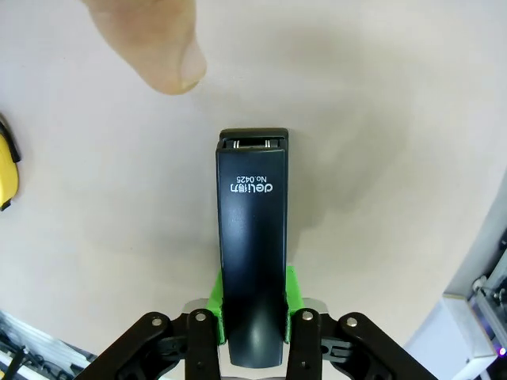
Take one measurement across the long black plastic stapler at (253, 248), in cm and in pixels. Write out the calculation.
Actual size ≈ 2.5 cm
Opposite edges: (219, 248), (286, 248)
Apparent size = 286 - 219 = 67 px
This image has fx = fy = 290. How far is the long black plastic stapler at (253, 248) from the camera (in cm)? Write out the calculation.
Depth = focal length · actual size / apparent size = 290 · 2.5 / 67 = 10.8 cm
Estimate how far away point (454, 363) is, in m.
1.01
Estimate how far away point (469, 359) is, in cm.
91.4
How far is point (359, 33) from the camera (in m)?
0.11
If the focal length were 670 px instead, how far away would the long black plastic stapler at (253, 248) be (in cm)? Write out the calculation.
Depth = focal length · actual size / apparent size = 670 · 2.5 / 67 = 25.0 cm
